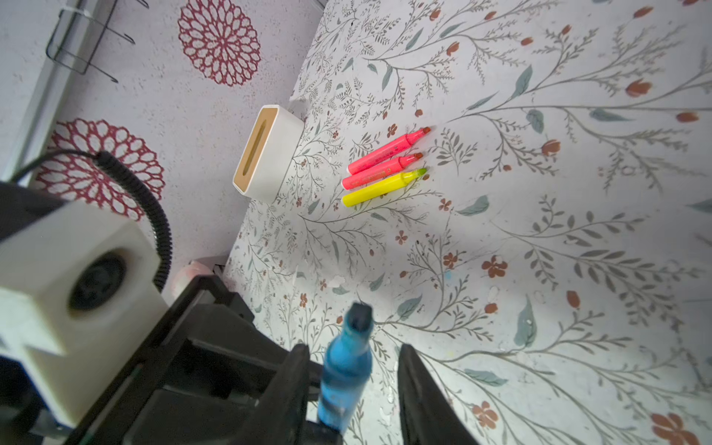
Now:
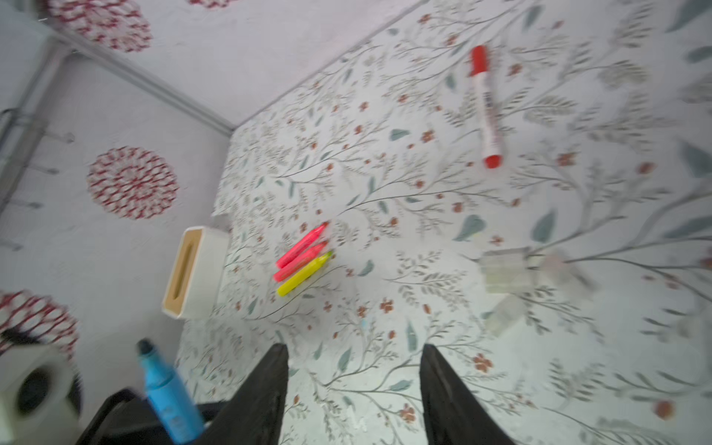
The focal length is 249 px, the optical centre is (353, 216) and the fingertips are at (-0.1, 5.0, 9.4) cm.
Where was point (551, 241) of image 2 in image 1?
out of view
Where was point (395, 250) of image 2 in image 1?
[537, 192]
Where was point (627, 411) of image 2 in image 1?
out of view
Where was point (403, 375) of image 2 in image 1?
[493, 365]
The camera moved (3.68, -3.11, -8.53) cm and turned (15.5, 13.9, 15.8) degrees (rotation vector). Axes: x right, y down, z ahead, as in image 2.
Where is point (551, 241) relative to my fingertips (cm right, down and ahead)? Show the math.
Match in image 1: out of view, so can't triangulate
Depth by eye ≈ 20.9 cm
Right of the camera = (x - centre x) · depth / focal length = (551 - 353) · 20.9 / 249 = 16.6 cm
Down from the camera = (y - centre y) · depth / focal length = (241 - 216) · 20.9 / 249 = 2.1 cm
Offset = (right, down, depth) - fingertips = (16.6, 2.1, 20.9) - (-0.1, 5.0, 9.4) = (16.7, -2.9, 11.5) cm
Between the fingers? no
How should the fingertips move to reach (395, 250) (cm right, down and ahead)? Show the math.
Match in image 1: (537, 192)
Lens distortion: small
Without the rotation = (537, 192) rotated by (-15.5, -13.9, -15.8) degrees = (453, 223)
Disparity in x = 453 - 395 = 58 px
Pixels from centre = 453 - 353 = 100 px
Depth = (focal length · move right - pixels from centre · move ahead) / disparity = (249 · 3.68 - 100 · (-8.53)) / 58 = (916.32 - (-853)) / 58 = 1769.32 / 58 = 30.5 cm
Right of the camera ≈ 5.1 cm
Down from the camera ≈ 3.9 cm
Offset = (right, down, depth) - fingertips = (5.1, 3.9, 30.5) - (-0.1, 5.0, 9.4) = (5.2, -1.1, 21.1) cm
Between the fingers? no
